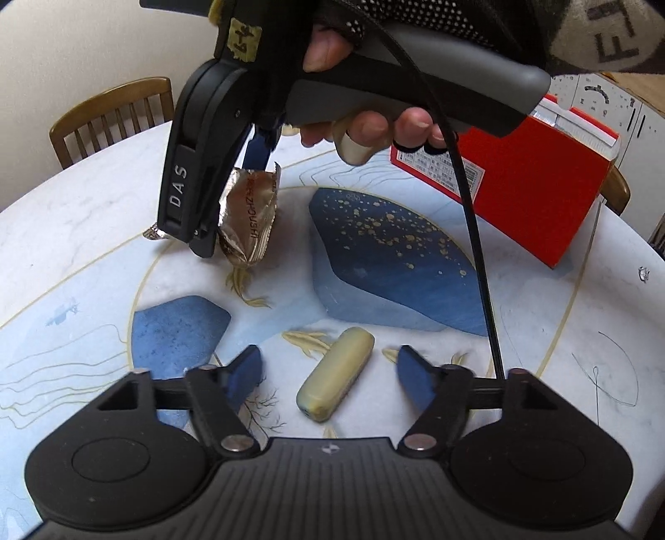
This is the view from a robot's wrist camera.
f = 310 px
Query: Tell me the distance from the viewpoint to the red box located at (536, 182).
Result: 20.2 centimeters
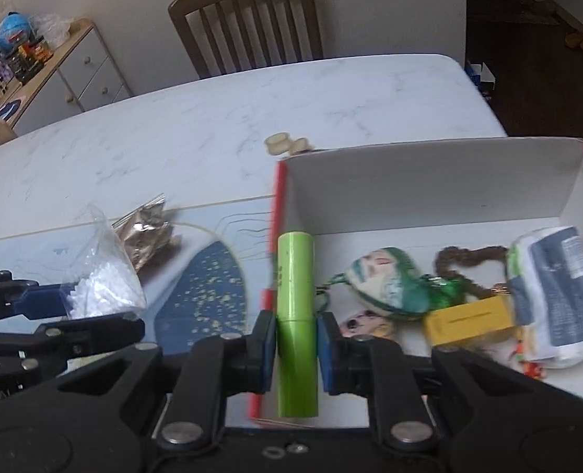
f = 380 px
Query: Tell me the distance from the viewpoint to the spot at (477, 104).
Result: 46.9 centimeters
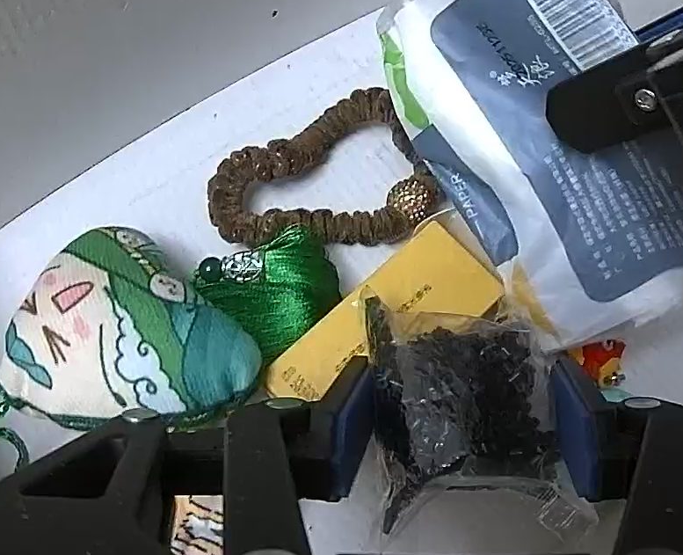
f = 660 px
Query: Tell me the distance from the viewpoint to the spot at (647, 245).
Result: 13.7 centimeters
